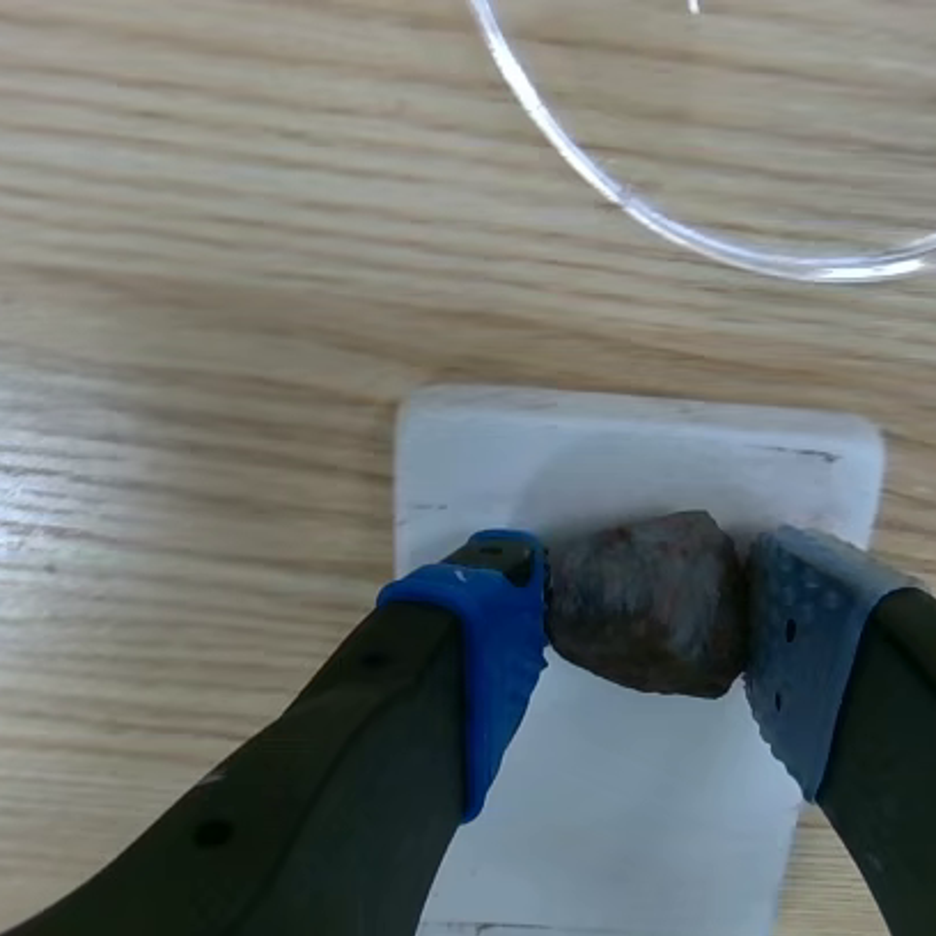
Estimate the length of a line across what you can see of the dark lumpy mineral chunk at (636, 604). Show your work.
Real size ≈ 2.8 cm
Opposite edges: (549, 604), (746, 604)
Size in the image = 746 - 549 = 197 px
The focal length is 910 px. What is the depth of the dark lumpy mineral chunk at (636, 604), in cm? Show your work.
Depth = focal length * real size / size in the image = 910 * 2.8 / 197 = 12.9 cm
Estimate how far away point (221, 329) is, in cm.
11.1
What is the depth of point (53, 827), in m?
0.151
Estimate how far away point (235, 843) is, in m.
0.071
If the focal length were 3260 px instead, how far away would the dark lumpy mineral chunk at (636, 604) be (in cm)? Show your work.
Depth = focal length * real size / size in the image = 3260 * 2.8 / 197 = 46.3 cm
